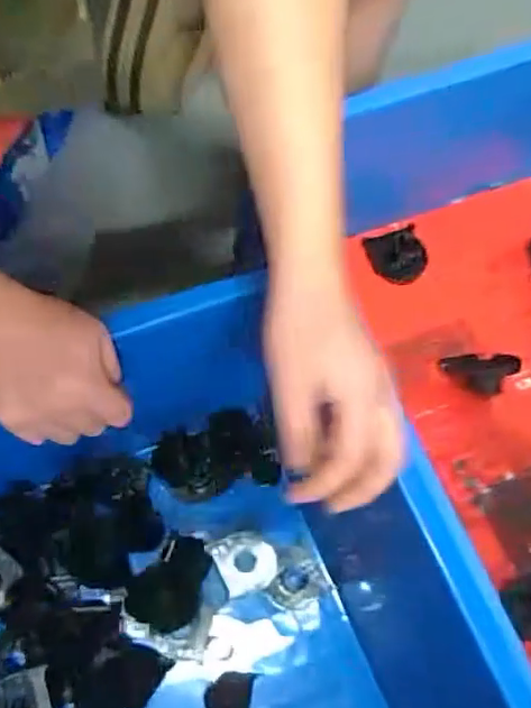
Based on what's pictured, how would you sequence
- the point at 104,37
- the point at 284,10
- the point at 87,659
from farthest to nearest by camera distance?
the point at 87,659 > the point at 104,37 > the point at 284,10

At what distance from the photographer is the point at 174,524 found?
667mm

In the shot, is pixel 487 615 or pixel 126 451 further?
pixel 126 451

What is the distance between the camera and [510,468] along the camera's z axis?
668 millimetres

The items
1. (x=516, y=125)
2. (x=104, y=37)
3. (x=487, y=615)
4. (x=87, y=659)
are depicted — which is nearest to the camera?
(x=487, y=615)

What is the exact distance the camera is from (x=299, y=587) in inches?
25.74

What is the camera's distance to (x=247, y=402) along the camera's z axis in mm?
719

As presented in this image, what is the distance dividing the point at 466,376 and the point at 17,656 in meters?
0.53

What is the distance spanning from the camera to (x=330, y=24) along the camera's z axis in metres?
0.36

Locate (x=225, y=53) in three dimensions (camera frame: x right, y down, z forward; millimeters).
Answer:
(-25, -164, 369)

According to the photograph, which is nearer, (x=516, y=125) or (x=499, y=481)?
(x=499, y=481)

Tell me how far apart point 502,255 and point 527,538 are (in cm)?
31.4

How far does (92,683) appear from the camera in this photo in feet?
1.92

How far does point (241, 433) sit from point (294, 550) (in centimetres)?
14.0

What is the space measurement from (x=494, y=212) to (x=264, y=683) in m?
0.58

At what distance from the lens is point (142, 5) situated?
1.534 feet

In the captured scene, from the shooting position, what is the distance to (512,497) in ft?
2.16

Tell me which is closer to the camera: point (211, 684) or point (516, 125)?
point (211, 684)

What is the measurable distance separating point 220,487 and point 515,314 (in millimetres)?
375

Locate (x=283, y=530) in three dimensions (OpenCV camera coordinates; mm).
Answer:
(17, 194, 674)

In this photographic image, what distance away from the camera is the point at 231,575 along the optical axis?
2.112 ft

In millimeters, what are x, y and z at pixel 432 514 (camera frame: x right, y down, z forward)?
(109, 109, 424)

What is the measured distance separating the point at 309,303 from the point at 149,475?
39.7 centimetres
